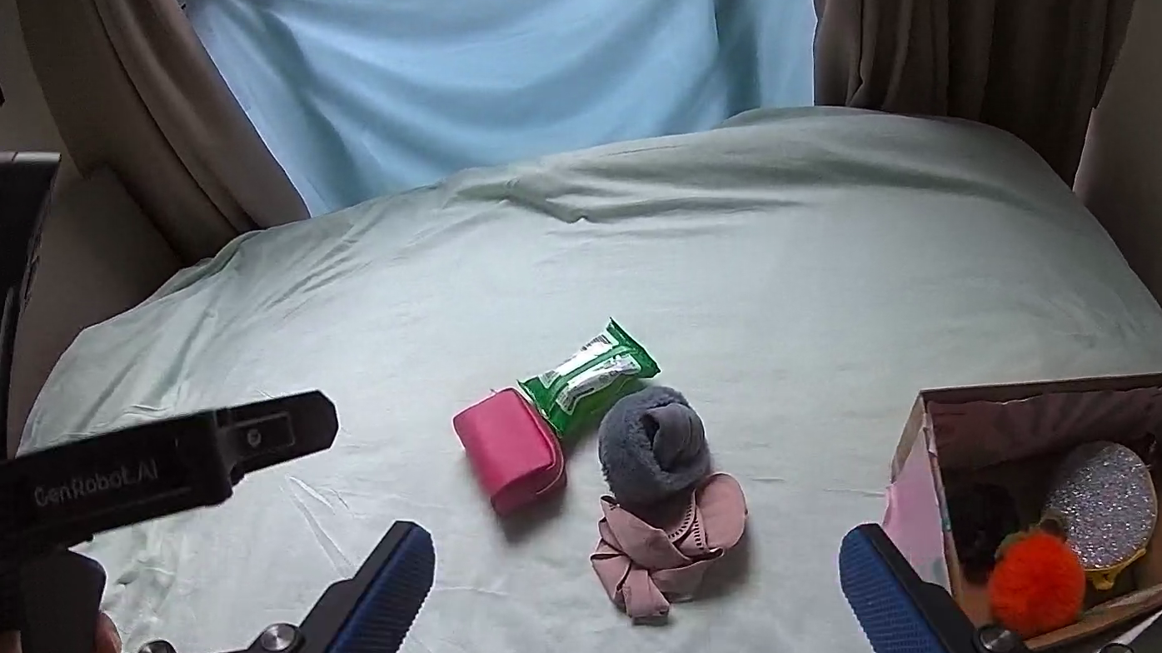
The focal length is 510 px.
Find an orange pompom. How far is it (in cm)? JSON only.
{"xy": [1036, 588], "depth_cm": 22.3}
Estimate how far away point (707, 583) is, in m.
0.34
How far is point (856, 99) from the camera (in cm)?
64.7
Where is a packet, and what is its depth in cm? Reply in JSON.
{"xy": [573, 392], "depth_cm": 42.5}
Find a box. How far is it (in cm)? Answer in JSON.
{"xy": [962, 434], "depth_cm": 30.0}
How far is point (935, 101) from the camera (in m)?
0.64
